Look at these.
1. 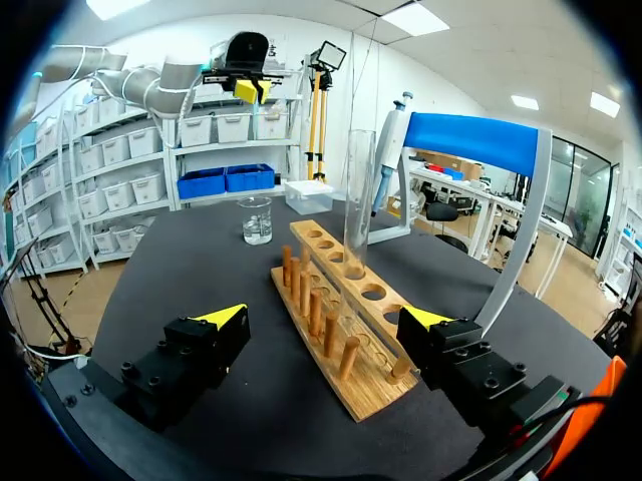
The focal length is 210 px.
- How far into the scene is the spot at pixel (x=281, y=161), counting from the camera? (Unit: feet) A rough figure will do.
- approximately 7 feet
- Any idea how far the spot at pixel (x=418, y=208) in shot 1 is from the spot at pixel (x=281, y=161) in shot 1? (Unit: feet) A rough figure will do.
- approximately 6 feet
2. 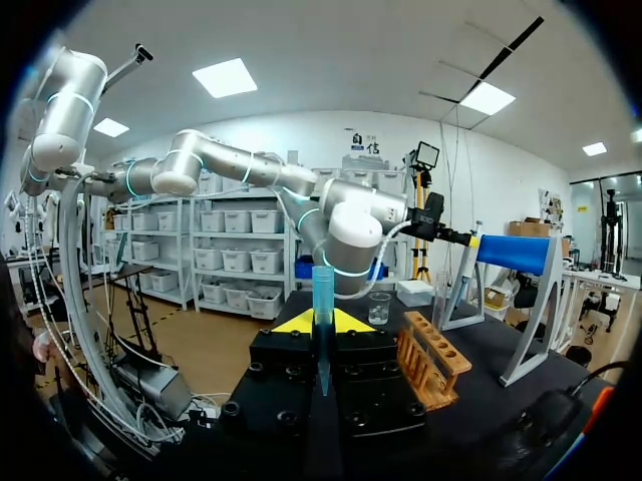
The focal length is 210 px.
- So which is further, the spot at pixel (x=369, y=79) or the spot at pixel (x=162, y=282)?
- the spot at pixel (x=162, y=282)
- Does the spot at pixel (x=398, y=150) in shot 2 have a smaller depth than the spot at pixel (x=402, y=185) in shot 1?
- no
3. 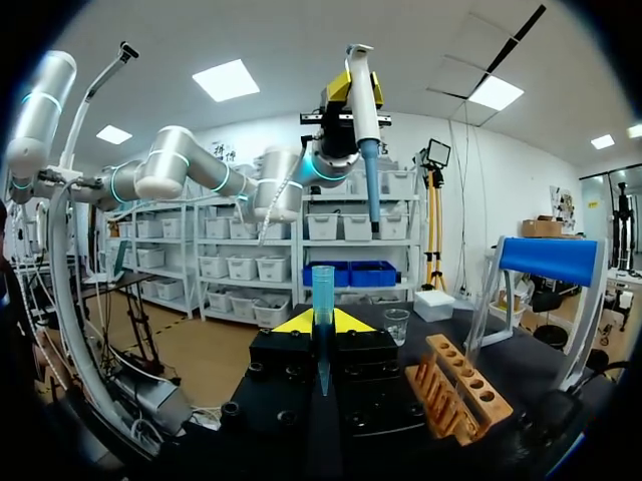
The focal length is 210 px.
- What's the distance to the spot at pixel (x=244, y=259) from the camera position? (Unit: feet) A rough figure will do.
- approximately 7 feet
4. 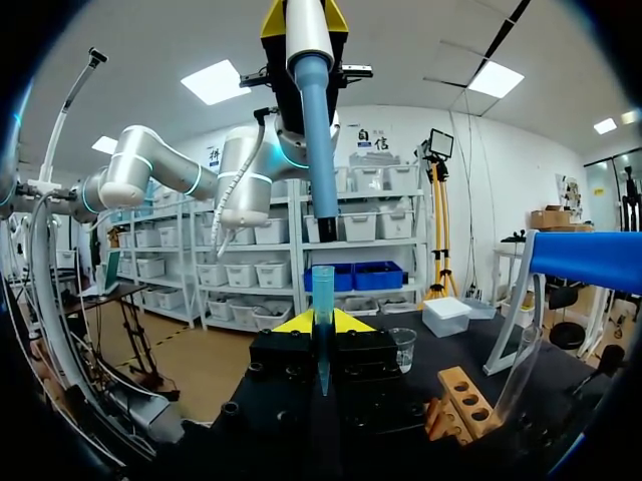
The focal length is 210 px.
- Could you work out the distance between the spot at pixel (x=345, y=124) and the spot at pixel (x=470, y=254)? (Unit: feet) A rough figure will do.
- approximately 7 feet
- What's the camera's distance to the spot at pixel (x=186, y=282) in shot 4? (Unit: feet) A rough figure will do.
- approximately 7 feet
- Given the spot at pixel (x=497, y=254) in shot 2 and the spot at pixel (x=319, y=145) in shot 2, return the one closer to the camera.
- the spot at pixel (x=497, y=254) in shot 2
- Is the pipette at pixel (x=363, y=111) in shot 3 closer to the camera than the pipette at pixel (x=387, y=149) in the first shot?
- yes
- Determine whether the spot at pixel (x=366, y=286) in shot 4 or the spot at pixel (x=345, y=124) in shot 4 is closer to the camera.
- the spot at pixel (x=366, y=286) in shot 4
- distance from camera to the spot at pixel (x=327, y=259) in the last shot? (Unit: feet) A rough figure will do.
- approximately 8 feet
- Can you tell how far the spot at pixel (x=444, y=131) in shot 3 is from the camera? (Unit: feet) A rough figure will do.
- approximately 8 feet
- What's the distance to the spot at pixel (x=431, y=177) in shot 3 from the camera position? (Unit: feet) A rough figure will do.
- approximately 5 feet
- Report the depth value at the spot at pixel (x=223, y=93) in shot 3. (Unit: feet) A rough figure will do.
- approximately 6 feet
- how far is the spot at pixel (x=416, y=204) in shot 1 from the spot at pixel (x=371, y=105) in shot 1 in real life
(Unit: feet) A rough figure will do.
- approximately 5 feet
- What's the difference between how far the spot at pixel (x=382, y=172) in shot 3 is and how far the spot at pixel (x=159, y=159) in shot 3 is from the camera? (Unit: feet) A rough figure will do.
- approximately 5 feet
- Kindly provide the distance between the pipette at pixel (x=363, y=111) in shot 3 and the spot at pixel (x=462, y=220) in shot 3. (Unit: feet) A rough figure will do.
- approximately 9 feet
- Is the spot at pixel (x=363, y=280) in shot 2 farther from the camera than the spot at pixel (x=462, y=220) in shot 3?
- no
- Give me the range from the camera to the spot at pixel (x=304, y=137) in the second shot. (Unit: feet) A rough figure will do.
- approximately 8 feet
